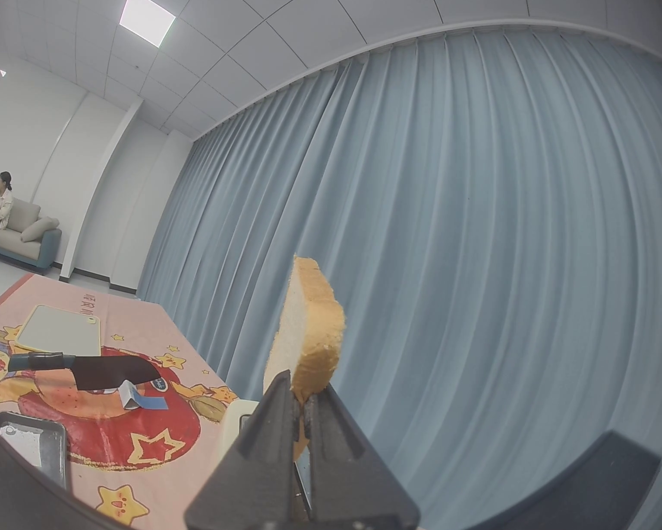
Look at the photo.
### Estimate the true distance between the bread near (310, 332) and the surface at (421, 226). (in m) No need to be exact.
0.87

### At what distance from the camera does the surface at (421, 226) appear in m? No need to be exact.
0.85

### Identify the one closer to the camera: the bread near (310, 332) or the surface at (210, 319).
bread near (310, 332)

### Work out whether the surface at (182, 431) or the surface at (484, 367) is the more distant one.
surface at (484, 367)

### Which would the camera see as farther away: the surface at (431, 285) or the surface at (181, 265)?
surface at (181, 265)

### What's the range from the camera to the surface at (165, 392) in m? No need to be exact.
0.34

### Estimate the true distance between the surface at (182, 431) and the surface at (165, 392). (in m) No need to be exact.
0.11

